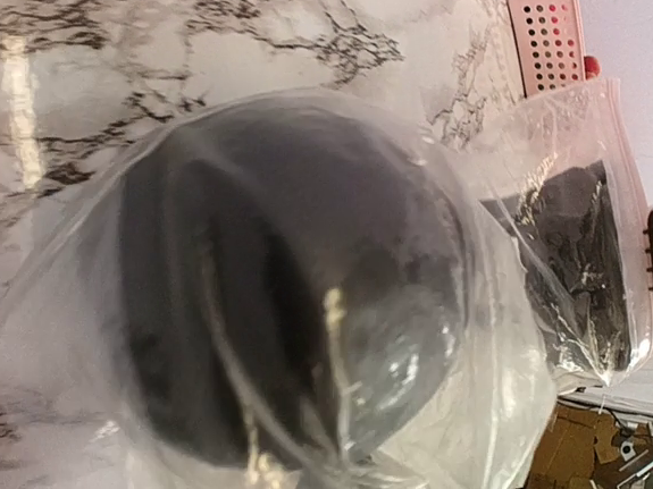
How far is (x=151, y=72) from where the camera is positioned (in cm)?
8.7

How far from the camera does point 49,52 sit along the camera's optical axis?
6.5cm

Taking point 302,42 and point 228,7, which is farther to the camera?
point 302,42

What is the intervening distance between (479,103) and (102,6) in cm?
28.4

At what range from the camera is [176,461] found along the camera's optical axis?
0.094 meters

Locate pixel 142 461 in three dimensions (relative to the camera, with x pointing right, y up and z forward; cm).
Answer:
(-5.5, -6.4, 9.2)

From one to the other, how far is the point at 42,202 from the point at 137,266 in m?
0.028

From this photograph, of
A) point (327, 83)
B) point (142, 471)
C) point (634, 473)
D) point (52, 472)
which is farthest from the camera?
point (634, 473)

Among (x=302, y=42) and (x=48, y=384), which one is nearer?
(x=48, y=384)

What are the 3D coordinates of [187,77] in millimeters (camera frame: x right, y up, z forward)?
(-39, 46, 96)

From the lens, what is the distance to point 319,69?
136mm

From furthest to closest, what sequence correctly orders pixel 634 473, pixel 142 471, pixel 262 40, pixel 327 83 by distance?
pixel 634 473 → pixel 327 83 → pixel 262 40 → pixel 142 471

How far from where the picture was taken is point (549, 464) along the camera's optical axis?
2.126m

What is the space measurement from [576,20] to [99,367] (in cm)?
50.4

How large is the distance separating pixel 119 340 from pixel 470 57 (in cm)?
29.7

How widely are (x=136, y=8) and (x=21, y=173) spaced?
0.051m

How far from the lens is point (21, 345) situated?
0.068m

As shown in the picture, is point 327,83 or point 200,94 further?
point 327,83

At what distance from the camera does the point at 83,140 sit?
0.076m

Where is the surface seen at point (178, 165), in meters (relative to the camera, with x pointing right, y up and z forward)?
(-0.037, 0.020, 0.089)

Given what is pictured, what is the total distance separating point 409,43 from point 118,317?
189 millimetres

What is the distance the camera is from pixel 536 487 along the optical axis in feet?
7.366

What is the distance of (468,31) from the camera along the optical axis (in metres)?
0.257
